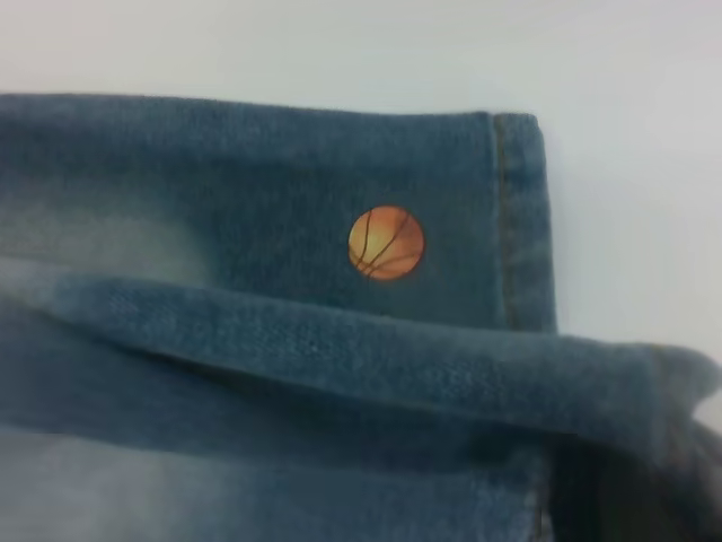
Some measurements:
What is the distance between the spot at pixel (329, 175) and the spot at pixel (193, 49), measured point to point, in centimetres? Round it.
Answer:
around 9 cm
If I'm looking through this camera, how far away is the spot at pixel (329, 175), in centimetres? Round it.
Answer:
around 27 cm
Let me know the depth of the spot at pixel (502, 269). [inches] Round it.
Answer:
around 10 in
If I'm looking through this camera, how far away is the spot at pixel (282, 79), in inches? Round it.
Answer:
around 11 in
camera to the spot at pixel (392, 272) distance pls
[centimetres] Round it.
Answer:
around 26 cm
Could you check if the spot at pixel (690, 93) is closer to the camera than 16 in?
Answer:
yep
